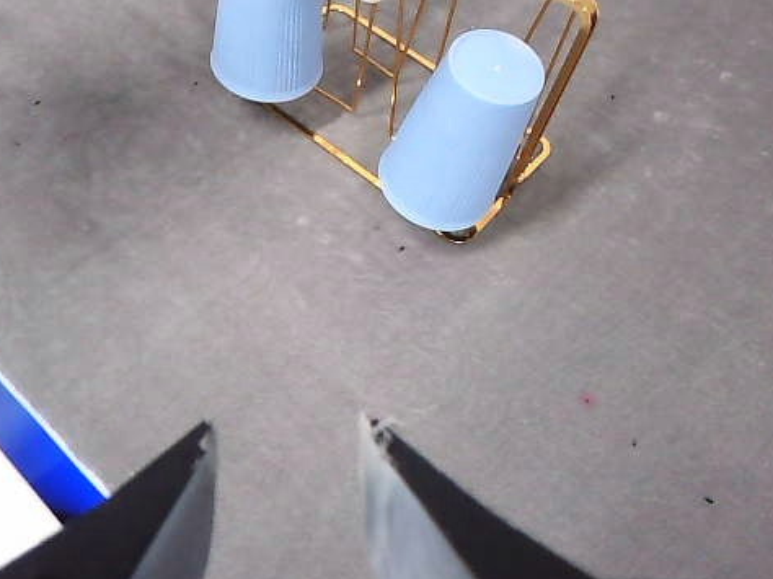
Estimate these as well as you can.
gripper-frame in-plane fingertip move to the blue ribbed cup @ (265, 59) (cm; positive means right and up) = [-2.4, 4.3]
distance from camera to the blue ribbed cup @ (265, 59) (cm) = 49.7
